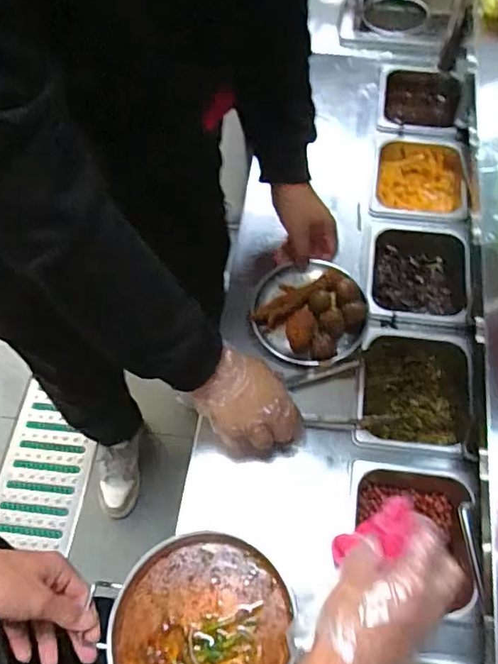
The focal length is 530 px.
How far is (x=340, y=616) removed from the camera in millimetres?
400

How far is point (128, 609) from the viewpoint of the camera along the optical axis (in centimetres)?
54.4

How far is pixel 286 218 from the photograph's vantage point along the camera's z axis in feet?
2.493

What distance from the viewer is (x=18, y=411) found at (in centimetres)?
151.4

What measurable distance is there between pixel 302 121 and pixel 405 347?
0.339m

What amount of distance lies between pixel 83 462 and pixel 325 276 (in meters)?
0.971

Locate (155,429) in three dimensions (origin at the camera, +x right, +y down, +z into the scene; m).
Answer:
(-0.240, 0.257, 1.402)

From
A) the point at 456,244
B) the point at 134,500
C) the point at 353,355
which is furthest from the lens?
the point at 134,500

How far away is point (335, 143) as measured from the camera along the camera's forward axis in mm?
925

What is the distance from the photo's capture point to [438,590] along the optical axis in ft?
1.335

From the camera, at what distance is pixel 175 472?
1.360 meters

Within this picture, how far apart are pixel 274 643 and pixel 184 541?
13.9 cm

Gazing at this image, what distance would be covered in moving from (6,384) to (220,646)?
124.9 centimetres

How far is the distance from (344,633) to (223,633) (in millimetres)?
185

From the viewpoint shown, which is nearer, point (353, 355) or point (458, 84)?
point (353, 355)

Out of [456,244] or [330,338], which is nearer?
[330,338]

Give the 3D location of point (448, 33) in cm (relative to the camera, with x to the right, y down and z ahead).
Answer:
(36.6, -54.2, 97.1)

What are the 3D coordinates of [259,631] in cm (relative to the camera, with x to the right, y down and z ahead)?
(1.1, 30.2, 52.5)

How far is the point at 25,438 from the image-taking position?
4.838 feet

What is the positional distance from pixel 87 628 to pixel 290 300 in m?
0.459

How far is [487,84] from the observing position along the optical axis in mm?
955

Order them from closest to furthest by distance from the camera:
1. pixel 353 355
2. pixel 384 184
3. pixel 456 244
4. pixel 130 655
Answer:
pixel 130 655 < pixel 353 355 < pixel 456 244 < pixel 384 184

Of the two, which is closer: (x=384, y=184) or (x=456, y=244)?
(x=456, y=244)
